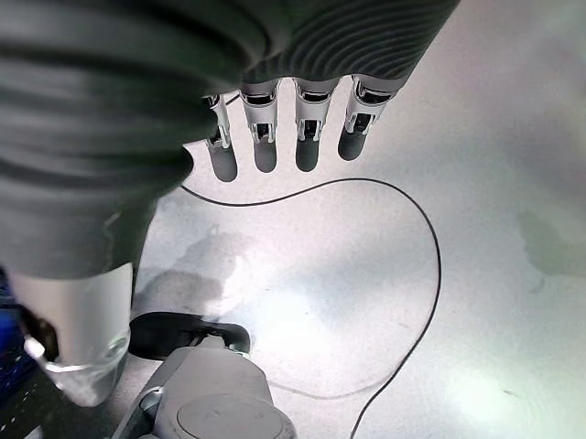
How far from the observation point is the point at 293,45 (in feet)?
0.21

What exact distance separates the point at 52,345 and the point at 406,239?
23.63 inches

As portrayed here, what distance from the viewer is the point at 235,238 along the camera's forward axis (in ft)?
1.77

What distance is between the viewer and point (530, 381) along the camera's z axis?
1.890 ft

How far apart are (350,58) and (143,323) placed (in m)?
0.51

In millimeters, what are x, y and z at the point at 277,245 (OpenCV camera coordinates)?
(-1, 24, 547)

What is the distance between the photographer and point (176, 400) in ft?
0.67

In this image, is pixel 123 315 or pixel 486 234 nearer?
pixel 123 315

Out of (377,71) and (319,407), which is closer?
(377,71)

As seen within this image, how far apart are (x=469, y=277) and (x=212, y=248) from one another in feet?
1.68

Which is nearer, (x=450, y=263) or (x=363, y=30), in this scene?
(x=363, y=30)

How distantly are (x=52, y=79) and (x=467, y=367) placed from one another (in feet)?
2.35

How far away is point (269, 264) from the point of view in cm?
54.0

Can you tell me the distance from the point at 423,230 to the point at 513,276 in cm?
21.3

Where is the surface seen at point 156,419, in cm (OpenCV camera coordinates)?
(-7.9, 12.2, 18.9)

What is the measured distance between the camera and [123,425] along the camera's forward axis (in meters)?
0.20

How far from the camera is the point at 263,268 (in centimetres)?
53.7

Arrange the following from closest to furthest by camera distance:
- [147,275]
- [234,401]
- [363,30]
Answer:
[363,30], [234,401], [147,275]

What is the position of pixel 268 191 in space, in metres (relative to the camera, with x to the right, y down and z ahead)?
(-0.019, -0.080, 0.561)

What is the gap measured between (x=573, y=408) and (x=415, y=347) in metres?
0.38

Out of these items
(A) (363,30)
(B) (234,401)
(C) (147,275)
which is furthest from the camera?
(C) (147,275)

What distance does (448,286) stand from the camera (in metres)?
0.58

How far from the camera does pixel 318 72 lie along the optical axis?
76mm
